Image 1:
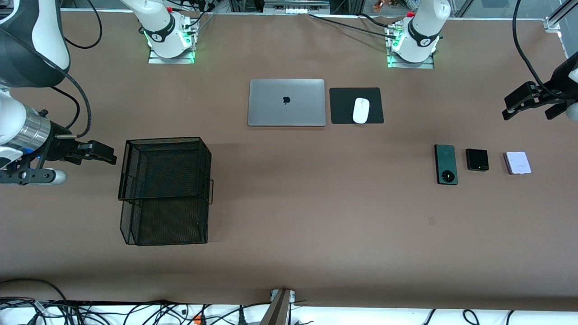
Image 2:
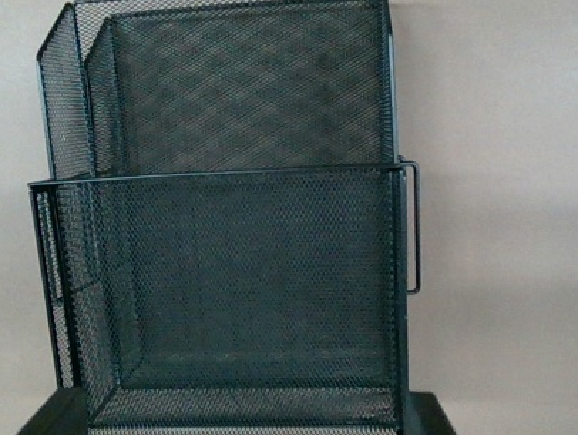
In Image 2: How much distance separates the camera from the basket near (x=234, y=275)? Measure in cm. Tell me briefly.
The basket near (x=234, y=275) is at a depth of 51.4 centimeters.
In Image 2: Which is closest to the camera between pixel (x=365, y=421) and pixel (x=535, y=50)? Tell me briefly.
Of pixel (x=535, y=50) and pixel (x=365, y=421), the one nearer the lens is pixel (x=365, y=421).
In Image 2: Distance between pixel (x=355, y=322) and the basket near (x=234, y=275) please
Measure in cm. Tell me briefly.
Pixel (x=355, y=322) and the basket near (x=234, y=275) sit about 12.0 centimeters from each other.
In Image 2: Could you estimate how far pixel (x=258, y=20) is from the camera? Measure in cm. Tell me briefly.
The range from the camera to pixel (x=258, y=20) is 47.9 centimeters.
